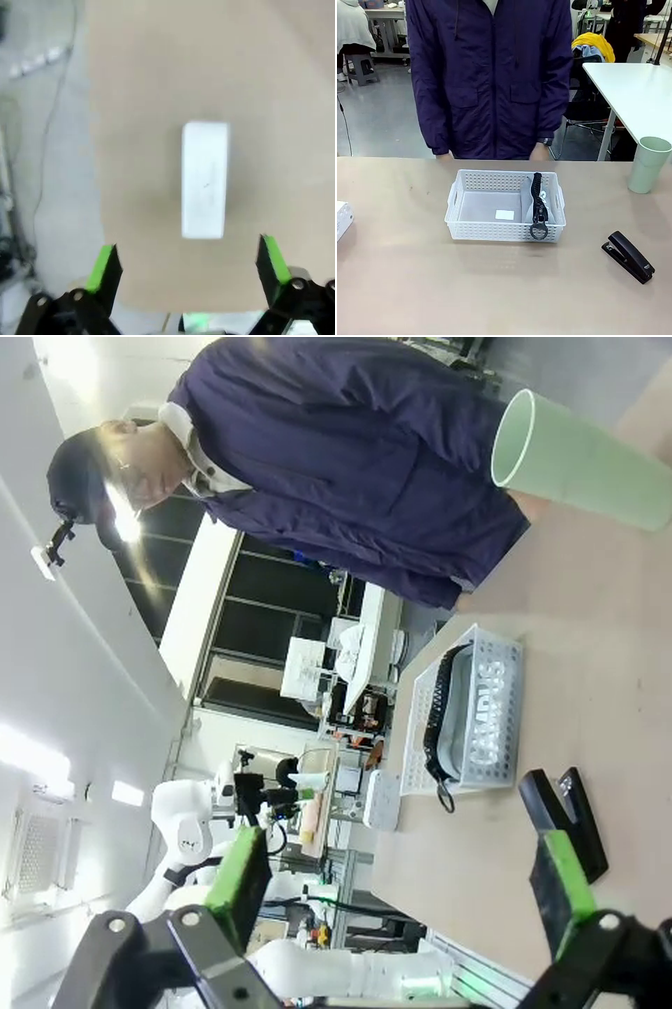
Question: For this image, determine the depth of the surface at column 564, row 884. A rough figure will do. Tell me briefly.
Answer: Somewhere near 10 centimetres.

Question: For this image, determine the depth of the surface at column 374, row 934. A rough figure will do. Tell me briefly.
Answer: Somewhere near 245 centimetres.

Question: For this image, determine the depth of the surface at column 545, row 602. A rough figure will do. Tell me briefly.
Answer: Somewhere near 60 centimetres.

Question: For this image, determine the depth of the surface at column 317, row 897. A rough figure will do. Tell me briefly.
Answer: Somewhere near 234 centimetres.

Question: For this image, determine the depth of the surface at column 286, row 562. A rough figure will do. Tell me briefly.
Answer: Somewhere near 654 centimetres.

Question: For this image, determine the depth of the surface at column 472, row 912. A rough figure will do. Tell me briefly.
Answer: Somewhere near 61 centimetres.

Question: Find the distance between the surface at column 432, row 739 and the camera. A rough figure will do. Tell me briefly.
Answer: 64 centimetres from the camera.

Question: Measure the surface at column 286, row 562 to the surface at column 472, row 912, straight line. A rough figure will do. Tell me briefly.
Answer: Just about 624 centimetres.

